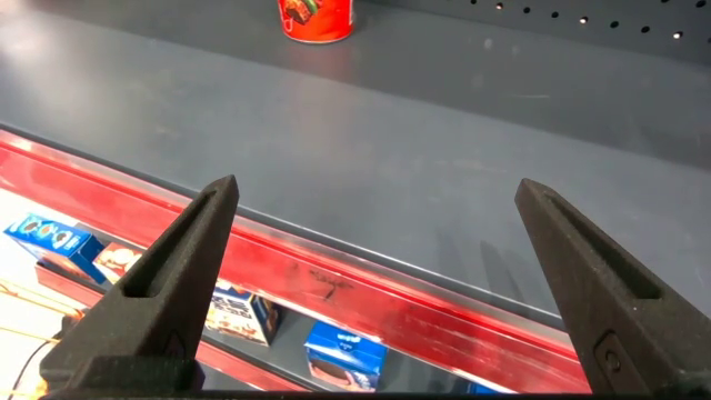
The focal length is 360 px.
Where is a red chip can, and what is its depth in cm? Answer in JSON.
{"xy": [317, 20], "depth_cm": 29.0}
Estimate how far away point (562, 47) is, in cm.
28.5
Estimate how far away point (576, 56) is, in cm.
27.7
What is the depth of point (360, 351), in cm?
40.8
